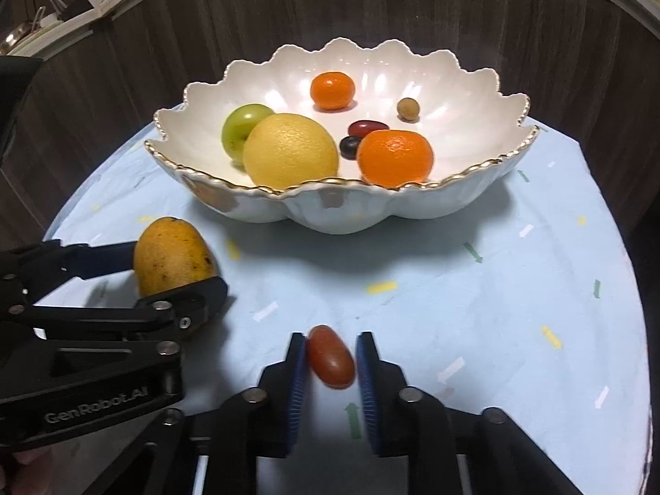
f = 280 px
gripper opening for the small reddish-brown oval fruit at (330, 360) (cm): 1.7
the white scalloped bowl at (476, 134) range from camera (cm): 18.4
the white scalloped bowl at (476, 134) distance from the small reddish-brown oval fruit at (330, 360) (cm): 19.6
